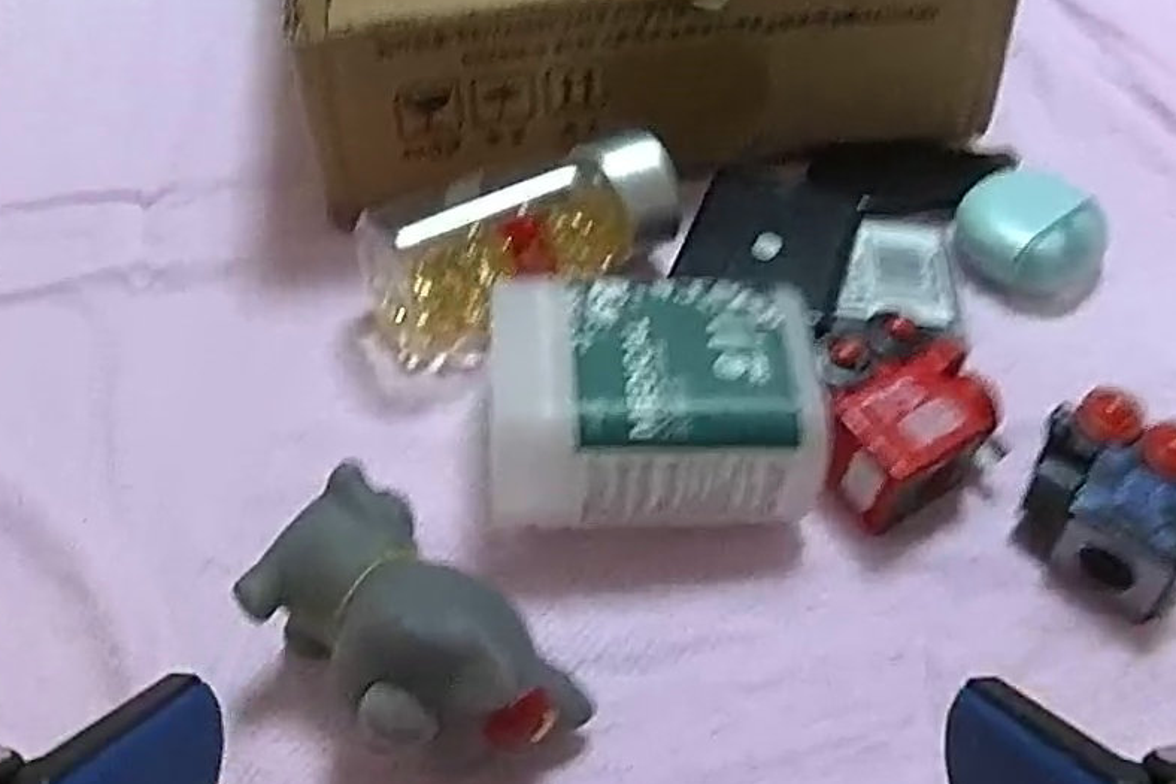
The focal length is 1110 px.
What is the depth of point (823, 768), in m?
0.24
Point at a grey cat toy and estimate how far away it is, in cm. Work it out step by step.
Pixel: (429, 648)
Endpoints: (353, 708), (478, 578)
Apparent size = sqrt((478 - 353)^2 + (708 - 578)^2) = 180 px
Real size: about 3.7 cm
Distance from the camera = focal length * real size / apparent size = 1110 * 3.7 / 180 = 22.8 cm
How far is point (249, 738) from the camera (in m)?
0.24
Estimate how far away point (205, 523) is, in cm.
28.4
